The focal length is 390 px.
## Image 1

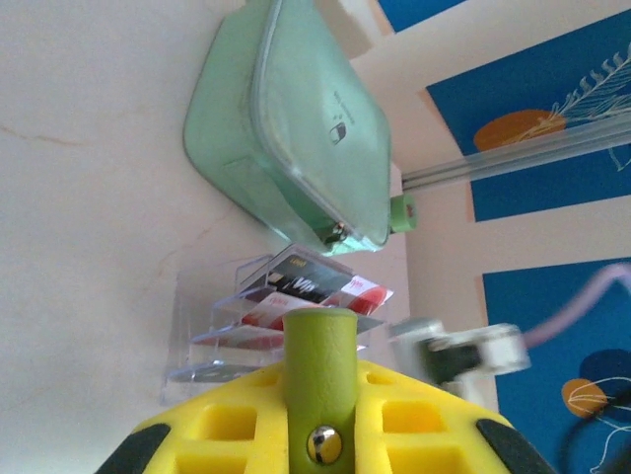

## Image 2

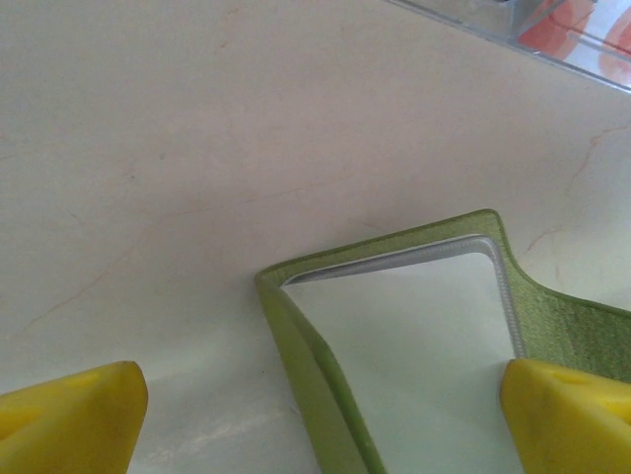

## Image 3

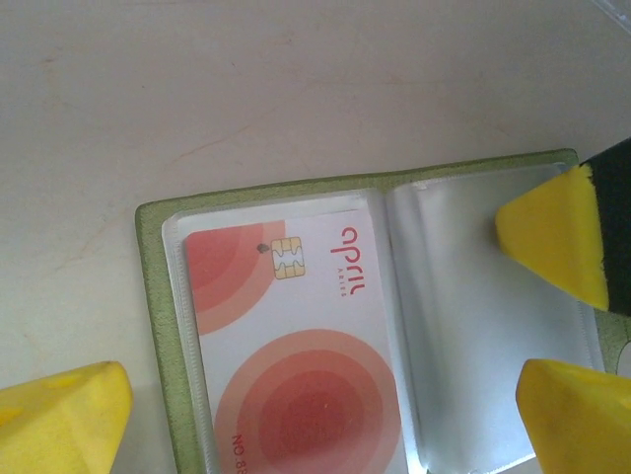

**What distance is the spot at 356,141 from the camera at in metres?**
0.131

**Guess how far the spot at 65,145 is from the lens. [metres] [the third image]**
0.111

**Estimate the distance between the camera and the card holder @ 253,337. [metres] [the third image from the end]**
0.300

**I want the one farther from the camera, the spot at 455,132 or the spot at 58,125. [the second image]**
spot at 455,132

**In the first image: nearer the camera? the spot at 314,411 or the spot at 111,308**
spot at 314,411

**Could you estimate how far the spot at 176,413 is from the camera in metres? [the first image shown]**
0.067

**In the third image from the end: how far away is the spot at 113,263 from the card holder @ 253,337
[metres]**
0.115

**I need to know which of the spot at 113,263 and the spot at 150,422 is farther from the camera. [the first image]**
spot at 113,263

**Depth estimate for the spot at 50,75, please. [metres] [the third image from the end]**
0.260

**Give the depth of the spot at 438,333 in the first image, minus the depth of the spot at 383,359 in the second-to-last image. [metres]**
0.044

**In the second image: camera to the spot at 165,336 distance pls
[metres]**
0.127

